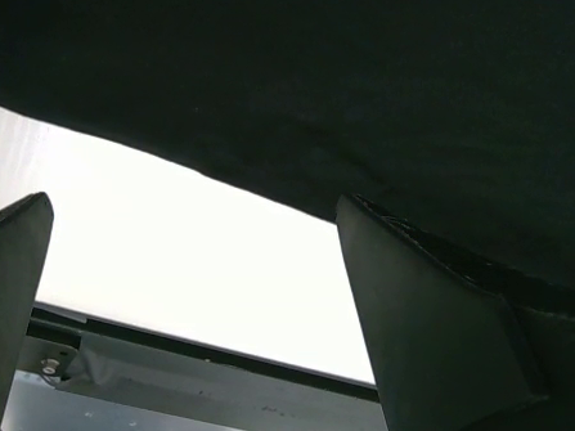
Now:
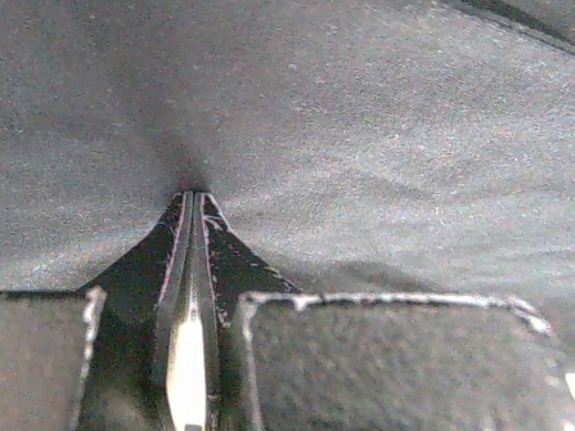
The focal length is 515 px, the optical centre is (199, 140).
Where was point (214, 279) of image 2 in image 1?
on the gripper
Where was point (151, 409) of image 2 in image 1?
on the gripper
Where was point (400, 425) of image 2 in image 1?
on the gripper
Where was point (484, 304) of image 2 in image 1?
on the gripper
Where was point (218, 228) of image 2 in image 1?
on the gripper
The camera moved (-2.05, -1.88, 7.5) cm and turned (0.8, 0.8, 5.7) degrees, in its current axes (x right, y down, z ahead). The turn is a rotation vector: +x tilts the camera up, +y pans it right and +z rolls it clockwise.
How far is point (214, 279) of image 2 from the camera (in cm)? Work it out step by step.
Match in image 1: it moves with the camera, so can't triangulate
Estimated depth ≈ 8.6 cm
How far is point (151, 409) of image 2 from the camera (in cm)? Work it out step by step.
Match in image 1: it moves with the camera, so can't triangulate
Estimated depth ≈ 6.2 cm
